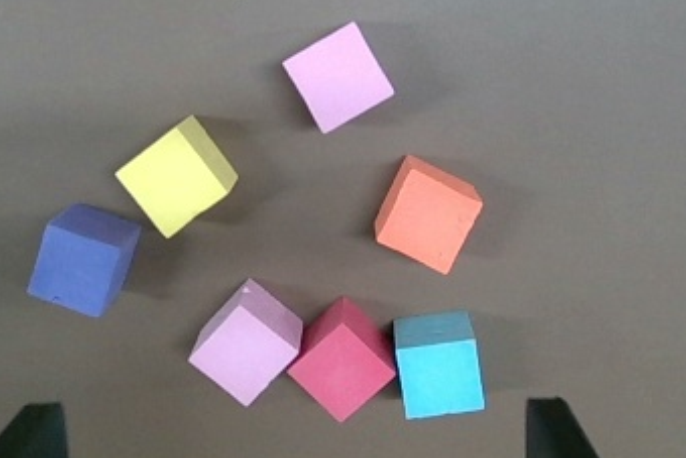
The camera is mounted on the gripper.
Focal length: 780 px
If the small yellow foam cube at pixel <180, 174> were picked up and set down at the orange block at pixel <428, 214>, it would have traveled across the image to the right.
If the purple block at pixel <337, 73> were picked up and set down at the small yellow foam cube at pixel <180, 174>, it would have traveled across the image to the left.
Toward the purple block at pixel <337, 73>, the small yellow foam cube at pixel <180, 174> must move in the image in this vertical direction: up.
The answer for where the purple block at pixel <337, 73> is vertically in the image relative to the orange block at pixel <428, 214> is up.
